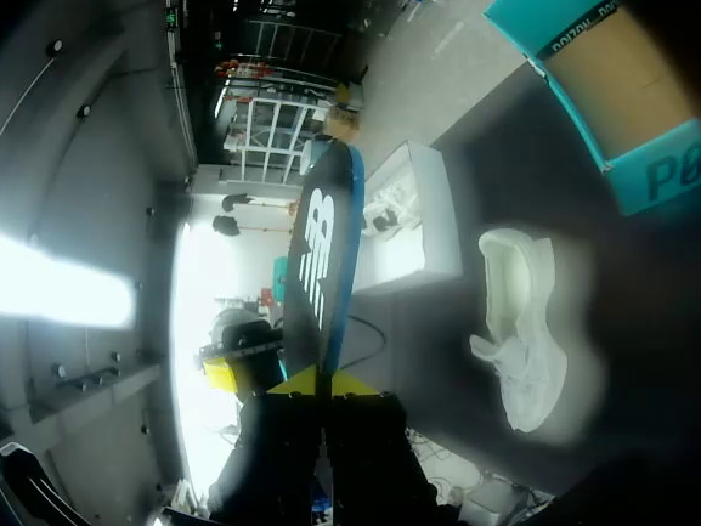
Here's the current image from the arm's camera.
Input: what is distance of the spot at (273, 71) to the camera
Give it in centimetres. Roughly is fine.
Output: The camera is 262 cm from the spot at (273, 71).
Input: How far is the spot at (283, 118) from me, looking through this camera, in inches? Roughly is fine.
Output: It's roughly 138 in from the lens.
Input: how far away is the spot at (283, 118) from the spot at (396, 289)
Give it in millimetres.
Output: Around 3859 mm.
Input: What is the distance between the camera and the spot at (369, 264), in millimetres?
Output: 811 mm from the camera.
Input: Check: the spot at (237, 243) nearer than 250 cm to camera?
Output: No.
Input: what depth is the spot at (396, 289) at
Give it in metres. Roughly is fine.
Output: Roughly 0.66 m from the viewpoint.
